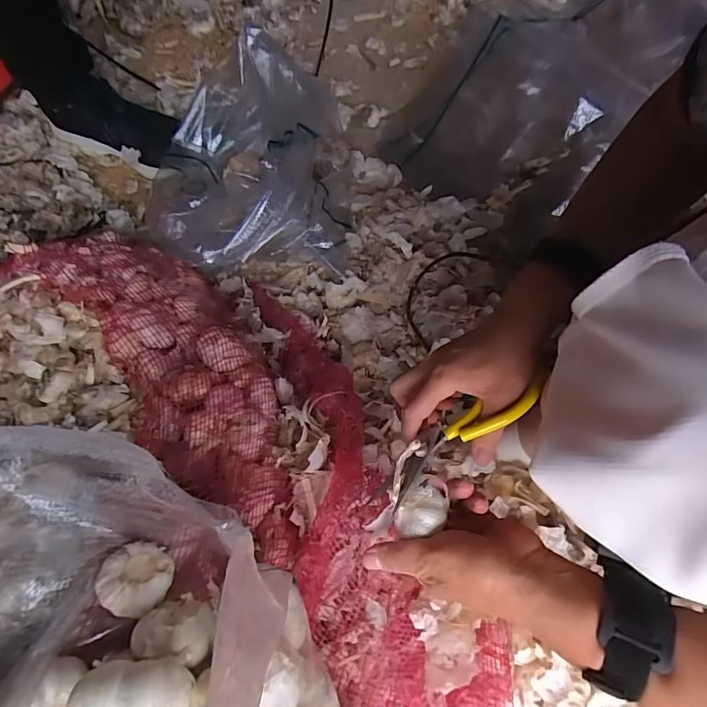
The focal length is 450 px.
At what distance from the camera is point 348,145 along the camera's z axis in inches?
29.57

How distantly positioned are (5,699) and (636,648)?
36.9 cm

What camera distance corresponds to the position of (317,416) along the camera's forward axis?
0.50 metres

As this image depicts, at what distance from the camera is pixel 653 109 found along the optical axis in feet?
1.13

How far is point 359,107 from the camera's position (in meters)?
0.80

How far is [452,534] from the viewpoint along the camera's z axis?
1.049 feet

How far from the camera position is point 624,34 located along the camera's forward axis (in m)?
0.81

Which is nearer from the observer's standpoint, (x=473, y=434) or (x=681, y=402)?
(x=681, y=402)

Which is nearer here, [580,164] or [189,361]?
[189,361]

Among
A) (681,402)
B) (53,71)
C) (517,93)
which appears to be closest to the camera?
(681,402)

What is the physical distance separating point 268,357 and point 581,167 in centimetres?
53.6

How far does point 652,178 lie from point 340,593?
45.7 cm

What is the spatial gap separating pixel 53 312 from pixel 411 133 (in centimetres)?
61.1

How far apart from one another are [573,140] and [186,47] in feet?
2.34

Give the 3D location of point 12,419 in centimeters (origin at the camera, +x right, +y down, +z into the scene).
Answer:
(-38.0, 7.3, 49.8)

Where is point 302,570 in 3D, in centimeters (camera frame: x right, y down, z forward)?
(-5.1, 21.8, 44.9)

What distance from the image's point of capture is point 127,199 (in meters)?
0.75

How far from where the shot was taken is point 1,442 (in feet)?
0.87

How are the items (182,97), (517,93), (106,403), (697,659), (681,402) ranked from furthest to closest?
(182,97) → (517,93) → (106,403) → (697,659) → (681,402)

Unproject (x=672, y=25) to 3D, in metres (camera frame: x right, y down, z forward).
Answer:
(0.576, -0.593, 0.808)

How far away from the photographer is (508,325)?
1.216ft

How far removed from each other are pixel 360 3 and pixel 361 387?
0.81 metres

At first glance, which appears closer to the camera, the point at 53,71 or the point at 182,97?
the point at 53,71
